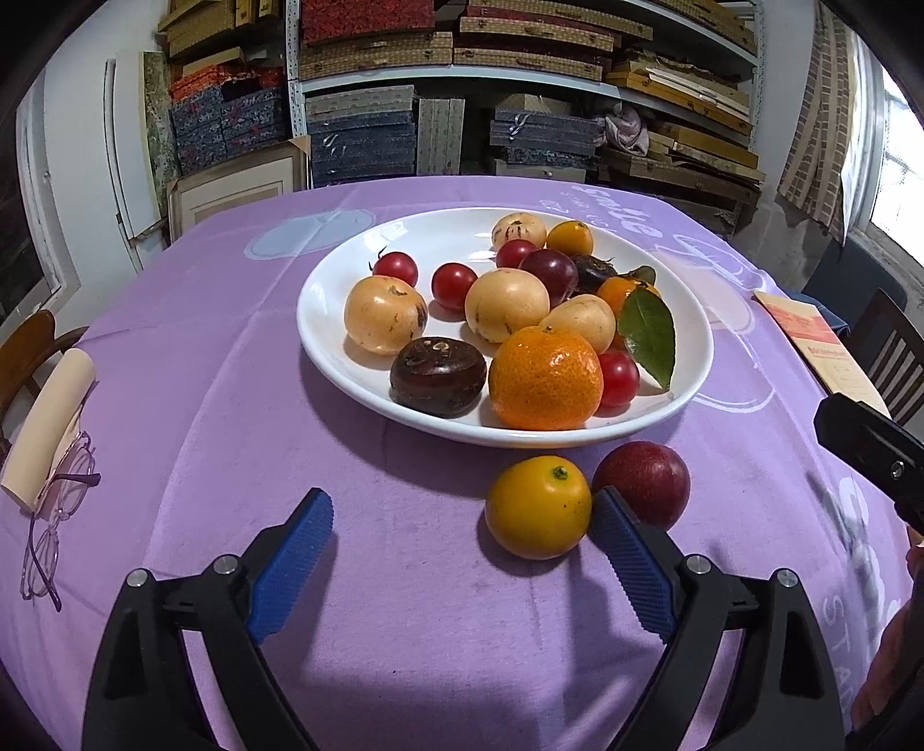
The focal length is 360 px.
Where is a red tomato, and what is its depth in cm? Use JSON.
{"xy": [454, 280], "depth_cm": 20.2}
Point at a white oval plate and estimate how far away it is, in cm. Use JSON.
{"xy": [434, 238], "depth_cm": 27.6}
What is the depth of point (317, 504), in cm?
9.9
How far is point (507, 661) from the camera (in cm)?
9.7
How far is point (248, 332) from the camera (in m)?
0.224
